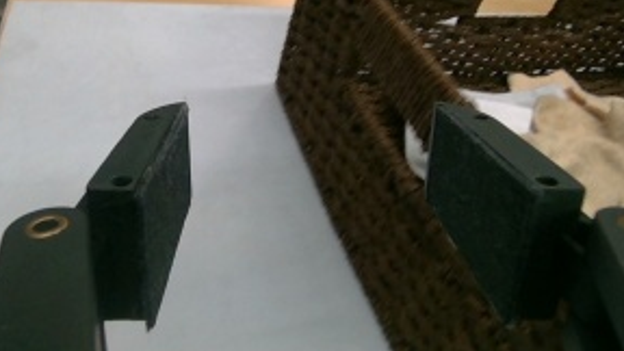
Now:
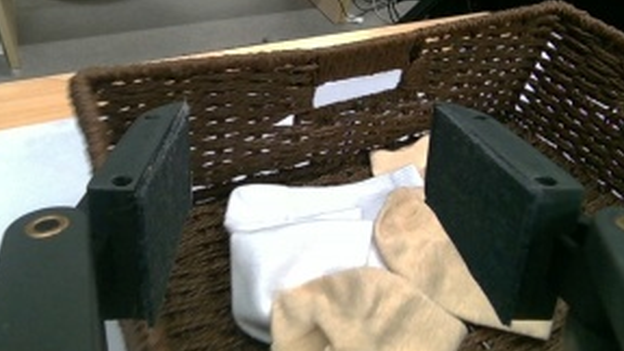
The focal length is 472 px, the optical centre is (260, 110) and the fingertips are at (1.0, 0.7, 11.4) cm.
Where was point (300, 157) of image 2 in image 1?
[450, 61]
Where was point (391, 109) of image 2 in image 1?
[539, 33]
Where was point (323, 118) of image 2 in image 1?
[482, 26]
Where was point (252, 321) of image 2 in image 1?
[421, 162]
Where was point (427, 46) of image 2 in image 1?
out of view
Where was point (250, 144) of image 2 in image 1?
[417, 34]
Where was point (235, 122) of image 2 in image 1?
[411, 10]
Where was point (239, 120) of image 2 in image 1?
[415, 8]
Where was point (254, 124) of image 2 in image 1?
[425, 16]
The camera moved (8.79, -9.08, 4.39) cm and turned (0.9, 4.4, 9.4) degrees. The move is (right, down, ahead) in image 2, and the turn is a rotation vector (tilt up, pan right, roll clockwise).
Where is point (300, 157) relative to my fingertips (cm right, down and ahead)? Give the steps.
Same point in image 1: (450, 61)
Lens distortion: small
Corrected for the turn = (450, 61) rotated by (-0.9, -4.4, -9.4) degrees = (399, 43)
Disparity in y = 43 - 157 = -114 px
Pixels from centre = 43 - 110 = -67 px
Depth = (focal length * move down - pixels from centre * move ahead) / disparity = (472 * (-9.08) - (-67) * 4.39) / (-114) = (-4285.76 - (-294.13)) / (-114) = -3991.63 / (-114) = 35.0 cm
Right of the camera = (x - centre x) * depth / focal length = (300 - 260) * 35.0 / 472 = 3.0 cm
Down from the camera = (y - centre y) * depth / focal length = (157 - 110) * 35.0 / 472 = 3.5 cm
Offset = (right, down, depth) - fingertips = (3.0, 3.5, 35.0) - (1.0, 0.7, 11.4) = (2.0, 2.8, 23.6) cm
Between the fingers? no
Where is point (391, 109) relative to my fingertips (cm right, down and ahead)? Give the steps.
Same point in image 1: (539, 33)
Lens distortion: small
Corrected for the turn = (539, 33) rotated by (-0.9, -4.4, -9.4) degrees = (477, 4)
Disparity in y = 4 - 109 = -105 px
Pixels from centre = 4 - 110 = -106 px
Depth = (focal length * move down - pixels from centre * move ahead) / disparity = (472 * (-9.08) - (-106) * 4.39) / (-105) = (-4285.76 - (-465.34)) / (-105) = -3820.42 / (-105) = 36.4 cm
Right of the camera = (x - centre x) * depth / focal length = (391 - 260) * 36.4 / 472 = 10.1 cm
Down from the camera = (y - centre y) * depth / focal length = (109 - 110) * 36.4 / 472 = -0.1 cm
Offset = (right, down, depth) - fingertips = (10.1, -0.1, 36.4) - (1.0, 0.7, 11.4) = (9.1, -0.8, 25.0) cm
Between the fingers? no
